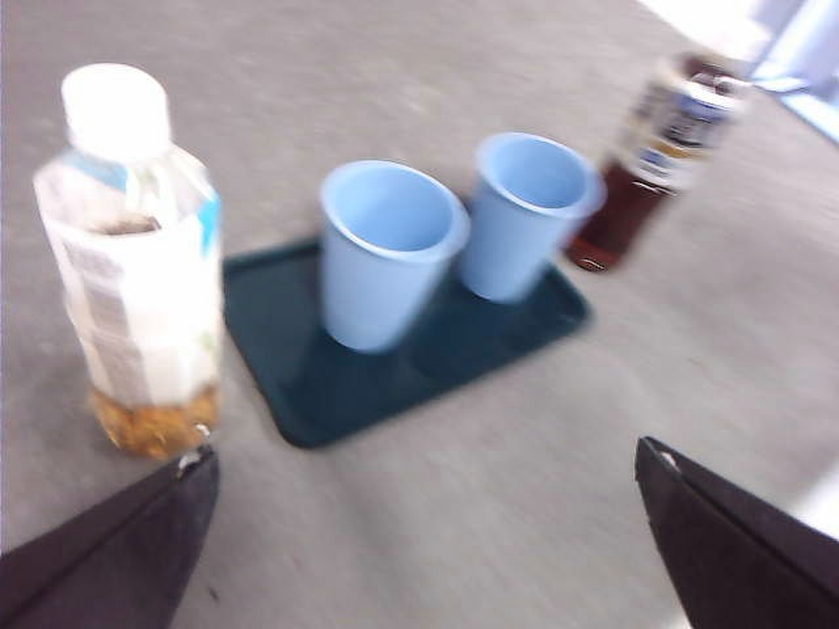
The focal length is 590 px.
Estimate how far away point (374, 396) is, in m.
0.397
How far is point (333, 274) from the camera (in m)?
0.364
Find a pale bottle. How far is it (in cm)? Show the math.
Location: (131, 261)
Endpoints: (61, 280), (221, 237)
Size in pixels = sqrt((221 - 61)^2 + (280 - 237)^2) = 166 px
Physical size ≈ 6.4 cm
Distance from the camera = focal length * physical size / size in pixels = 590 * 6.4 / 166 = 22.7 cm
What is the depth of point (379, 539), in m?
0.344
